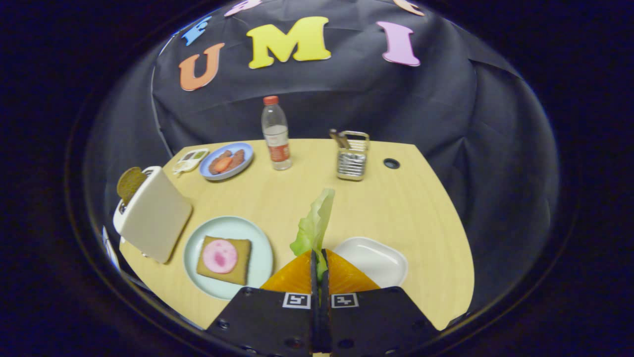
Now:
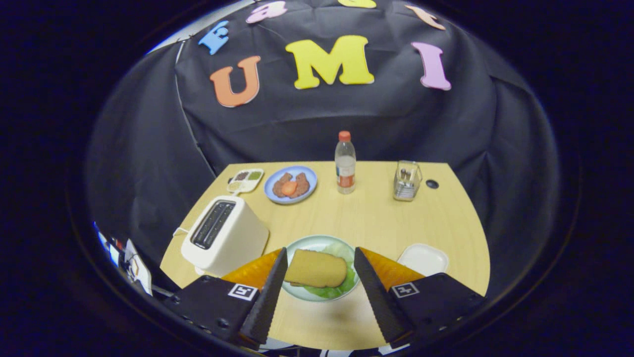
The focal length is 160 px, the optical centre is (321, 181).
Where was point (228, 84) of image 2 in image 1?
[192, 69]
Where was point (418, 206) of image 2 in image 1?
[369, 186]
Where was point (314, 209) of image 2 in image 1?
[241, 186]
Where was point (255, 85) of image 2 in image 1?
[214, 68]
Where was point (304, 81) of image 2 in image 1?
[258, 60]
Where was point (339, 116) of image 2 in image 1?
[291, 92]
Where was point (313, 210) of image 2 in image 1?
[239, 188]
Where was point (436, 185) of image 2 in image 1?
[396, 166]
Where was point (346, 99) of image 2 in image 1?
[300, 75]
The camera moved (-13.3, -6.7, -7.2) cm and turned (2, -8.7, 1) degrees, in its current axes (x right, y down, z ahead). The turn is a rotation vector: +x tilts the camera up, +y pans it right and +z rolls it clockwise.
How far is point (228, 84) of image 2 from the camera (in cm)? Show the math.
Same point in image 1: (192, 69)
Lens distortion: too large to triangulate
Depth by eye: about 55.2 cm
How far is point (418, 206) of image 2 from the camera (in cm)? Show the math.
Same point in image 1: (369, 186)
Lens distortion: too large to triangulate
Depth by eye: about 44.9 cm
